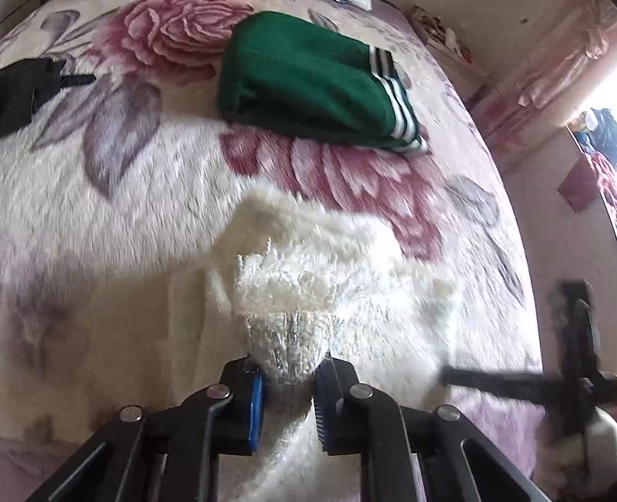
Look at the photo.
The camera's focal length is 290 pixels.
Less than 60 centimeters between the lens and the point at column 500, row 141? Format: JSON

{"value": false}

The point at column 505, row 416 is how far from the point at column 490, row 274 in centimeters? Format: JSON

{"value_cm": 25.1}

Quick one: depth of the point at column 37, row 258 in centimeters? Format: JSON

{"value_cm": 18.6}

